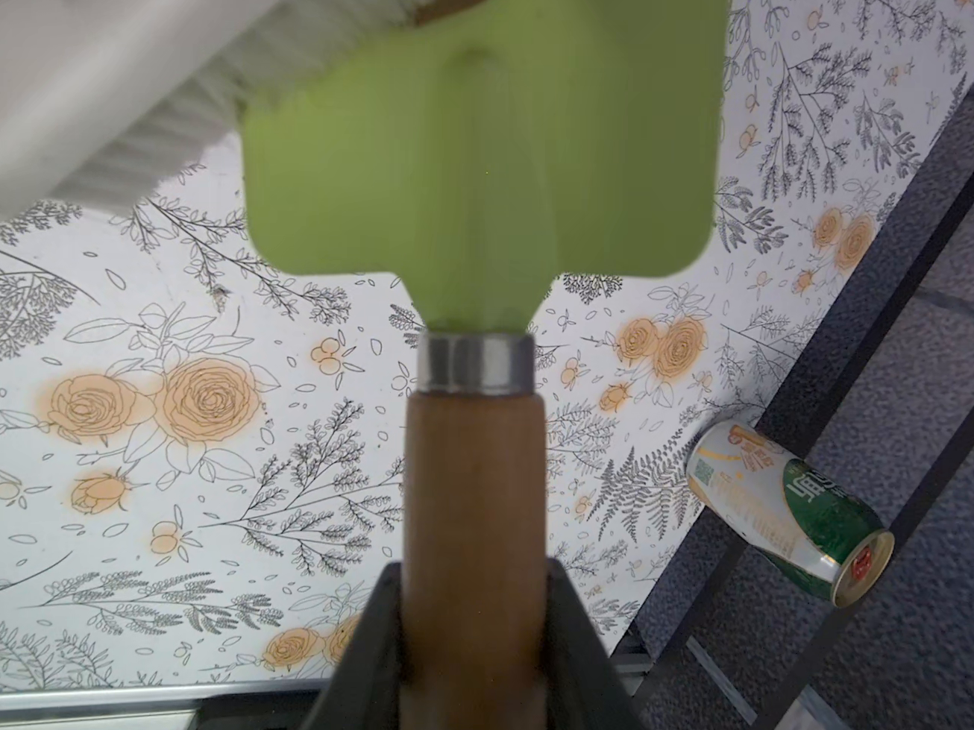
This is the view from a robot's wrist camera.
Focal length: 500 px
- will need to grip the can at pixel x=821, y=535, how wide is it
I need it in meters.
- 0.059 m
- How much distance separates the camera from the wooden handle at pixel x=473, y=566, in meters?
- 0.064 m
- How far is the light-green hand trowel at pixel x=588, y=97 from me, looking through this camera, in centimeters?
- 7.7 cm
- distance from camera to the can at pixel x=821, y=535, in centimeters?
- 30.0 cm
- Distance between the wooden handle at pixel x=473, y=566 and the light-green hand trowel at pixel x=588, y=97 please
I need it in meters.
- 0.065 m
